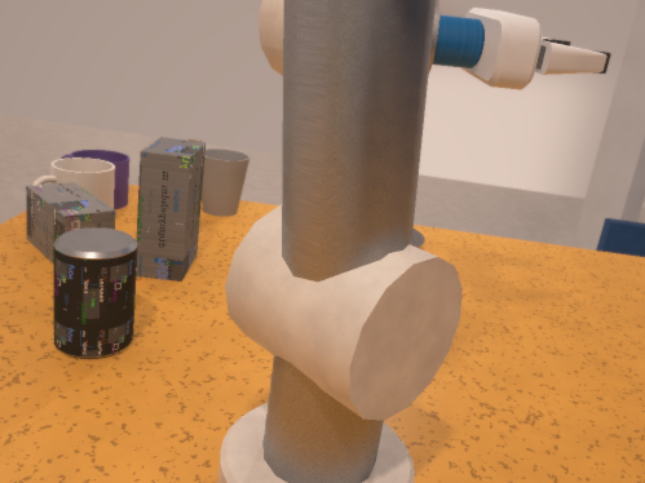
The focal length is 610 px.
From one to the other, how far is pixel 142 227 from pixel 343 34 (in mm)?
515

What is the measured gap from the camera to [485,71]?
513 millimetres

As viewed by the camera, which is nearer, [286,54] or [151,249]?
[286,54]

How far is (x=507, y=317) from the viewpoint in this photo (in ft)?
2.642

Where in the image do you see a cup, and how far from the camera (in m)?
(222, 181), 1.008 m

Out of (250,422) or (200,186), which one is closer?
(250,422)

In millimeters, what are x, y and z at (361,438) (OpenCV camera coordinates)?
(26, 131, 409)

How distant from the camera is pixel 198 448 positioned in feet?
1.618

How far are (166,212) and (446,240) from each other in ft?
1.741

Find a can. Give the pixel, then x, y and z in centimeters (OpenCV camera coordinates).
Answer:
[93, 292], at (-20.9, 4.6, 56.3)

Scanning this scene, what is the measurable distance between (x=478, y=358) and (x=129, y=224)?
563 millimetres

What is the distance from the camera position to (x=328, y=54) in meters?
0.306

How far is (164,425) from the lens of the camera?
51.4 cm

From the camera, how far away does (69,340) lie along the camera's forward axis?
58.0cm

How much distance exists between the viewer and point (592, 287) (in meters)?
0.953

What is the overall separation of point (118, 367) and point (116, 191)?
0.474 metres

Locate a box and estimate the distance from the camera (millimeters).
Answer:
(169, 208), 743 millimeters

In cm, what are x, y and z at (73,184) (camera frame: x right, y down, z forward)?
(-34.5, -8.0, 84.6)

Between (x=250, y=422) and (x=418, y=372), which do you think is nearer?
(x=418, y=372)

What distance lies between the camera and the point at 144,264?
768mm
